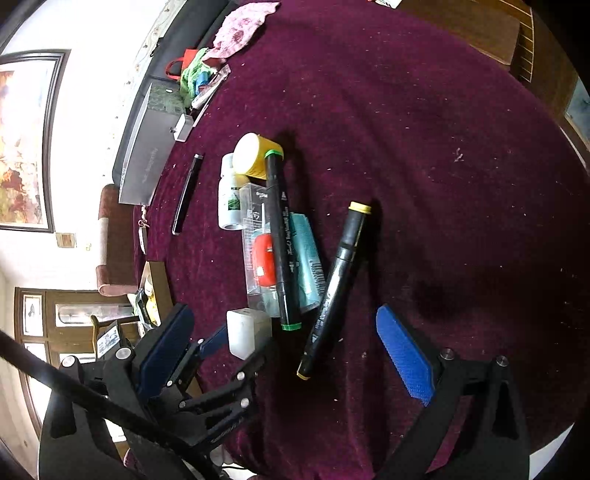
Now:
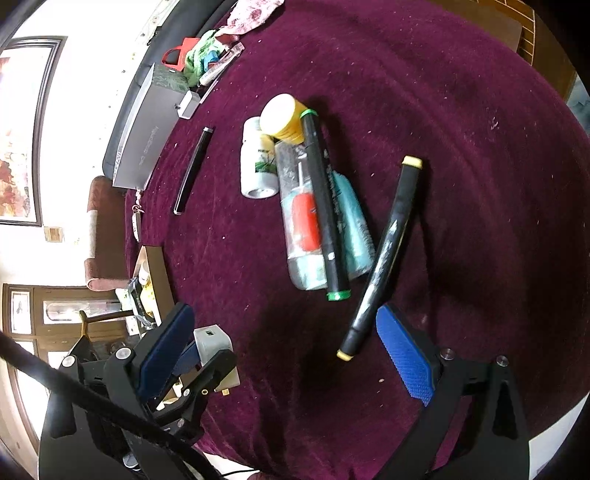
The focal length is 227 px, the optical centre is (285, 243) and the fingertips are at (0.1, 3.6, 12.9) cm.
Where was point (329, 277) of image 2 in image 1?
[282, 311]
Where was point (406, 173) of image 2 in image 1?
[351, 218]
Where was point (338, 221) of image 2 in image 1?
[291, 261]
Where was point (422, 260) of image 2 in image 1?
[366, 300]
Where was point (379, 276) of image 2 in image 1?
[324, 313]
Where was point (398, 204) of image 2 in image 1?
[341, 249]
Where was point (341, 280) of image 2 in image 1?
[291, 315]
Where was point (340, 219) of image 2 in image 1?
[294, 258]
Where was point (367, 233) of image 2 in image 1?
[319, 271]
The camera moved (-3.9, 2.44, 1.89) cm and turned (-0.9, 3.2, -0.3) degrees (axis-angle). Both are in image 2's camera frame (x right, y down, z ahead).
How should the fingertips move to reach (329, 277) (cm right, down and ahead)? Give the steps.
Same point in image 1: (282, 311)
Lens distortion: small
Without the rotation = (282, 311) rotated by (0.9, -3.2, 0.3) degrees = (269, 307)
Disparity in x = 269 - 329 = -60 px
Pixels from centre = 269 - 285 = -16 px
Depth = (focal length * move right - pixels from centre * move ahead) / disparity = (227 * (-3.9) - (-16) * 1.89) / (-60) = (-885.3 - (-30.24)) / (-60) = -855.06 / (-60) = 14.3 cm
Right of the camera = (x - centre x) * depth / focal length = (329 - 285) * 14.3 / 227 = 2.8 cm
Down from the camera = (y - centre y) * depth / focal length = (277 - 243) * 14.3 / 227 = 2.1 cm
Offset = (right, down, depth) - fingertips = (2.8, 2.1, 14.3) - (0.1, 3.6, 12.9) = (2.7, -1.5, 1.4) cm
Between the fingers? no
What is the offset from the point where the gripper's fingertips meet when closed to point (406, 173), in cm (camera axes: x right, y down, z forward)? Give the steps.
Same point in image 1: (351, 218)
Lens distortion: too large to triangulate
Depth ≈ 11.6 cm
Right of the camera ≈ 7.2 cm
Down from the camera ≈ -4.1 cm
Offset = (right, down, depth) - fingertips = (7.2, -4.1, 11.6) - (0.1, 3.6, 12.9) = (7.1, -7.7, -1.3) cm
Between the fingers? no
